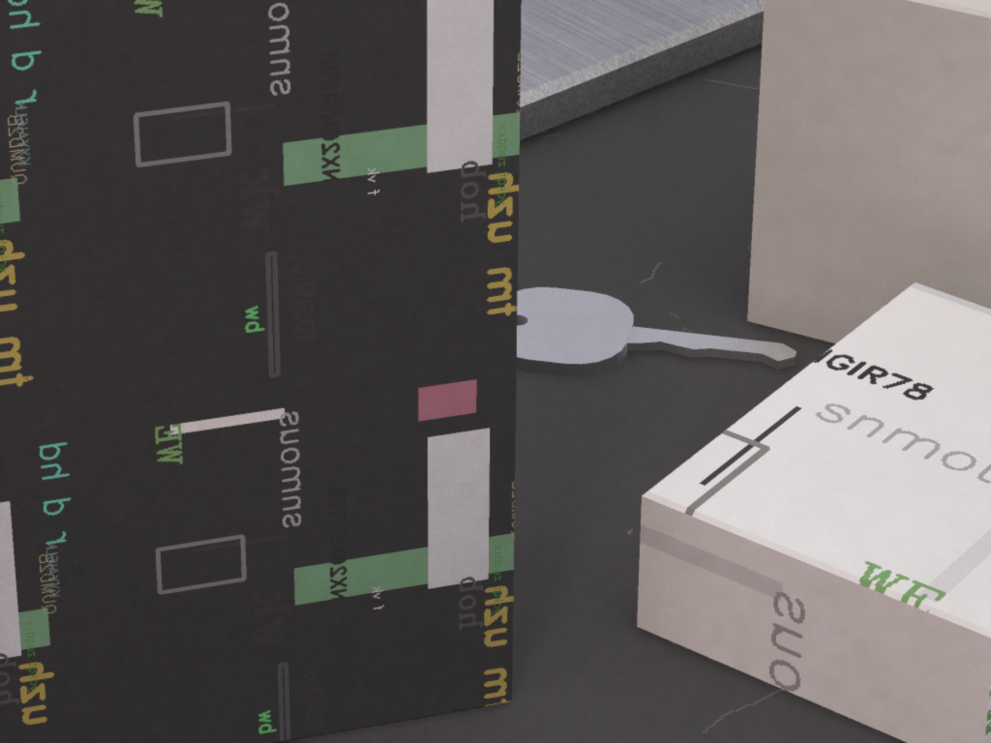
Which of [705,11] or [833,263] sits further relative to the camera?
[705,11]

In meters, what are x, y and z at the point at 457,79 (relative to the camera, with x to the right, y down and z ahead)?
(-0.006, -0.043, 0.530)

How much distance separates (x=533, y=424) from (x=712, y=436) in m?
0.03

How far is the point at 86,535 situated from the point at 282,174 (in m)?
0.07

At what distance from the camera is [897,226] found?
2.212 ft

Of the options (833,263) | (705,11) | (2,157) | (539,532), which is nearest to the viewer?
(2,157)

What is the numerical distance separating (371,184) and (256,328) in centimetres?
2.9

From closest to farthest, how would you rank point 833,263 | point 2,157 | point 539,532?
point 2,157 → point 539,532 → point 833,263

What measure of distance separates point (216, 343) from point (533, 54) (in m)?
0.25

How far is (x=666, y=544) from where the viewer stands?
0.60m

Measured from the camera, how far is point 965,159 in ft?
2.17

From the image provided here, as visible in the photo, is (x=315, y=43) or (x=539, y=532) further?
(x=539, y=532)

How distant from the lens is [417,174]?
0.54 meters

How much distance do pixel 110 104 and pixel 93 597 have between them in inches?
3.40

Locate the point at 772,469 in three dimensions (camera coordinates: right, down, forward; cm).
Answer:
(4.7, 1.7, 60.4)

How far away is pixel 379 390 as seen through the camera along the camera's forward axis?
55.4cm

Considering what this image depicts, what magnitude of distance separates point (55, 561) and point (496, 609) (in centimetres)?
7.6

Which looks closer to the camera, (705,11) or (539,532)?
(539,532)

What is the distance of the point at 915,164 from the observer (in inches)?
26.21

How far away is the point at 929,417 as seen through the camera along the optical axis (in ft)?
2.03

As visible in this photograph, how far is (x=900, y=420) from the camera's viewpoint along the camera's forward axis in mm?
618

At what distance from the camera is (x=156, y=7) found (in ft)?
1.67

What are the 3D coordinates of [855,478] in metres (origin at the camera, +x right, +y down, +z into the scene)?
(0.061, 0.018, 0.602)
